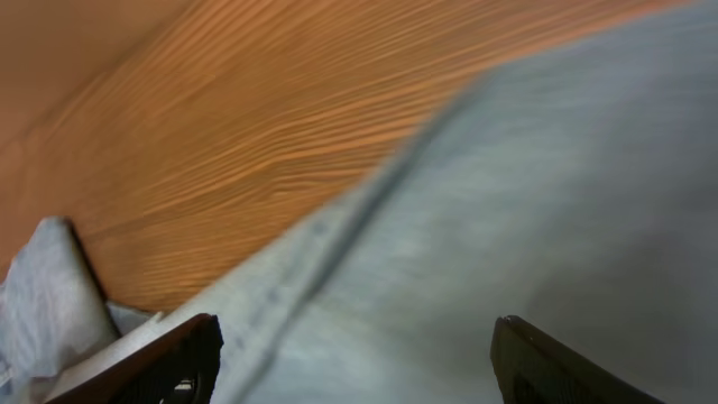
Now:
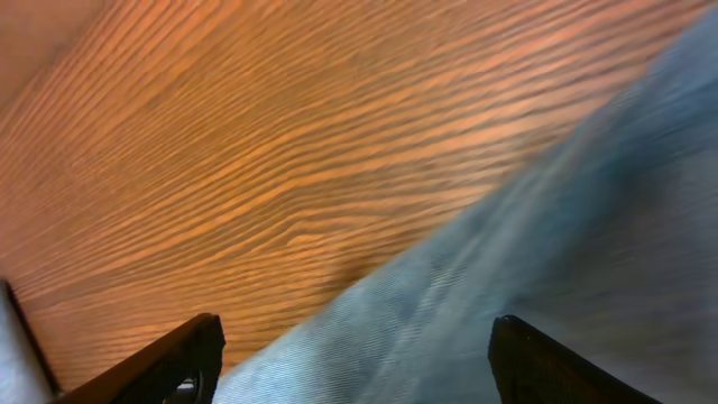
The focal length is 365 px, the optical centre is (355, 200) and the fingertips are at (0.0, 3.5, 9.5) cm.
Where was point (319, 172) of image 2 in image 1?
[292, 152]
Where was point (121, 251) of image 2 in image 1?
[159, 200]
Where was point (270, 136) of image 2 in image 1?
[267, 127]
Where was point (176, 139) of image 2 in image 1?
[205, 125]
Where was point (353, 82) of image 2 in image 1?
[321, 97]
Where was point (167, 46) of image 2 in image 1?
[205, 60]
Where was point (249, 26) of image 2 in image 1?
[260, 54]
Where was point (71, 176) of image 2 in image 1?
[127, 145]
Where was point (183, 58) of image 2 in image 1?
[215, 70]
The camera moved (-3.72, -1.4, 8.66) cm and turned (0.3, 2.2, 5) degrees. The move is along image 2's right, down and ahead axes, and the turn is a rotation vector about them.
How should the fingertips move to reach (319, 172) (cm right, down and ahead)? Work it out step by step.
In image 1: (292, 152)
Lens distortion: small
Corrected for the turn = (292, 152) rotated by (-0.3, -2.2, -5) degrees = (274, 160)
Shift in x = 274 - 319 = -45 px
Pixels from centre = 274 - 355 = -81 px
Depth = (focal length * move right - pixels from centre * move ahead) / shift = (365 * (-3.72) - (-81) * 8.66) / (-45) = (-1357.8 - (-701.46)) / (-45) = -656.34 / (-45) = 14.6 cm
Right of the camera = (x - centre x) * depth / focal length = (319 - 355) * 14.6 / 365 = -1.4 cm
Down from the camera = (y - centre y) * depth / focal length = (172 - 200) * 14.6 / 365 = -1.1 cm
Offset = (right, down, depth) - fingertips = (-1.4, -1.1, 14.6) - (0.0, 3.5, 9.5) = (-1.4, -4.6, 5.1) cm
If I closed now, would that point be between the fingertips? no
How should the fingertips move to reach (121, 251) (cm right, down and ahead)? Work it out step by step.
In image 1: (159, 200)
Lens distortion: small
Corrected for the turn = (159, 200) rotated by (-0.3, -2.2, -5) degrees = (141, 220)
Shift in y = 220 - 251 = -31 px
Pixels from centre = 220 - 200 = 20 px
Depth = (focal length * move down - pixels from centre * move ahead) / shift = (365 * (-1.4) - 20 * 8.66) / (-31) = (-511 - 173.2) / (-31) = -684.2 / (-31) = 22.1 cm
Right of the camera: about -14.3 cm
Down from the camera: about 3.2 cm
Offset = (right, down, depth) - fingertips = (-14.3, 3.2, 22.1) - (0.0, 3.5, 9.5) = (-14.3, -0.3, 12.6) cm
If I closed now, would that point be between the fingertips? no
